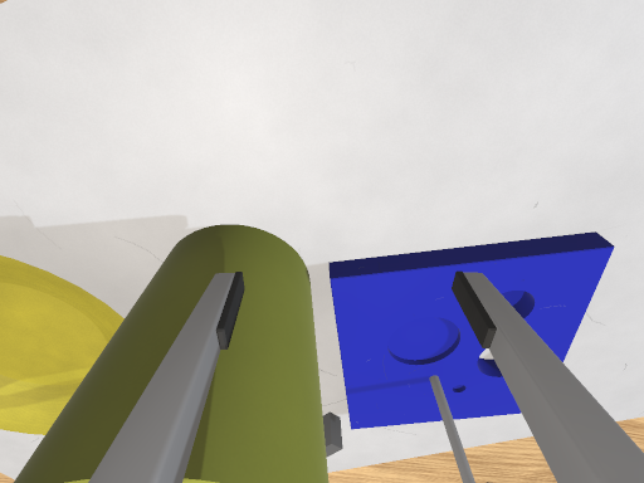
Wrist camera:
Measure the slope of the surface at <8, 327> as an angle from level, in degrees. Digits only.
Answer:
0
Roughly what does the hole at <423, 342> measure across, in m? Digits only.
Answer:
0.044
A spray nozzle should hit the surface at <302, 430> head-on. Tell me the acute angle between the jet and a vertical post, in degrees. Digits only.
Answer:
87
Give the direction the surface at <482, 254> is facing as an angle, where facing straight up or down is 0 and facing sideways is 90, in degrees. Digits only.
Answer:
89
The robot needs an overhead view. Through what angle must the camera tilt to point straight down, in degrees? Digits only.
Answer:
34
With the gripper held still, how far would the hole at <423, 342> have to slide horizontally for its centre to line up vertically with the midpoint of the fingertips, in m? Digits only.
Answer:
0.110
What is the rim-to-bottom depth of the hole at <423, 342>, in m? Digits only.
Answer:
0.004
